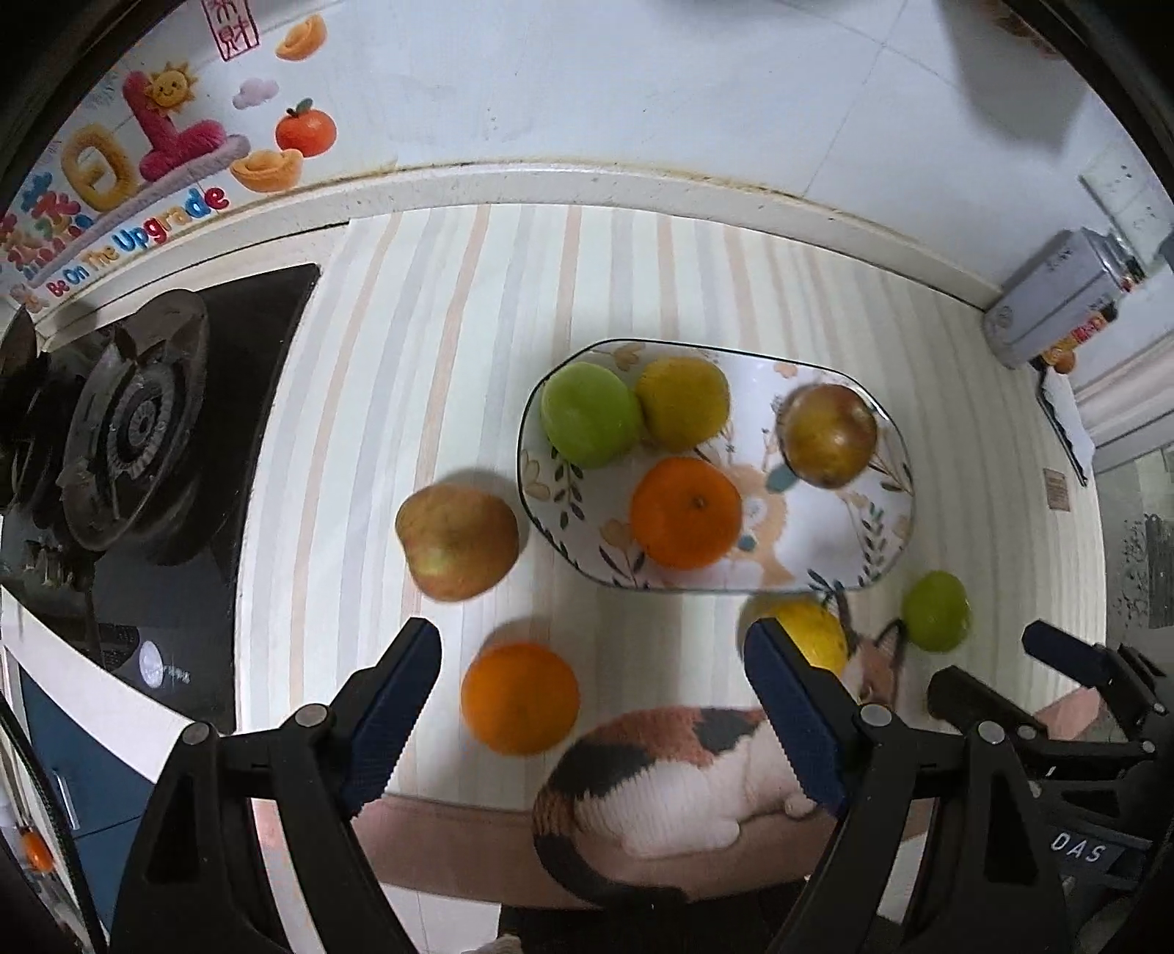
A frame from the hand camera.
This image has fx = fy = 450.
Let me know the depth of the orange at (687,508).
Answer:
8.8 inches
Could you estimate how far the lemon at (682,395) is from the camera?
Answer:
9.5 inches
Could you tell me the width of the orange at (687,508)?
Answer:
2.4 inches
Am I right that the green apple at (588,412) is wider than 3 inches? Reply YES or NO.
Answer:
NO
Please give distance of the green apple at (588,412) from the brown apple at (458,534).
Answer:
3.6 inches
